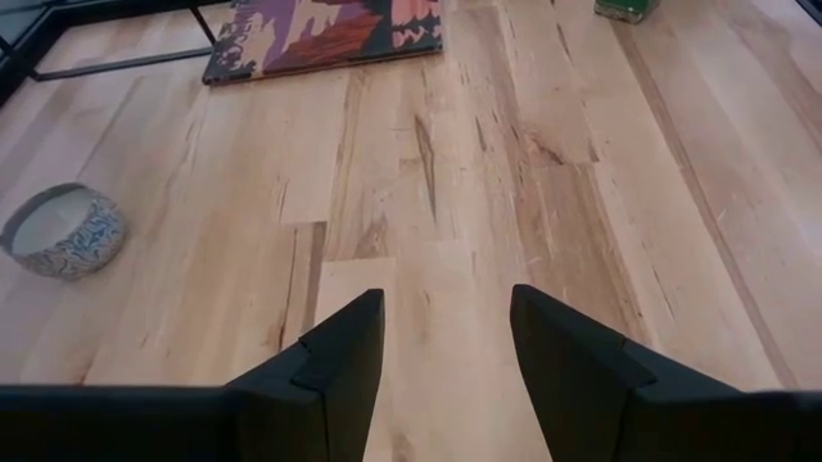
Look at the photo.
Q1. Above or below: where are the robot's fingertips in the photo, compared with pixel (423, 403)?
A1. above

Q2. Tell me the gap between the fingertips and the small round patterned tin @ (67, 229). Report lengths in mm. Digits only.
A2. 269

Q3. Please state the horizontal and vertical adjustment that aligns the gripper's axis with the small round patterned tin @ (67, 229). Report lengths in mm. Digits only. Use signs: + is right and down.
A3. (-225, 28)

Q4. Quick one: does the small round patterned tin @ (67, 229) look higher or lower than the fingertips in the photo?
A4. higher

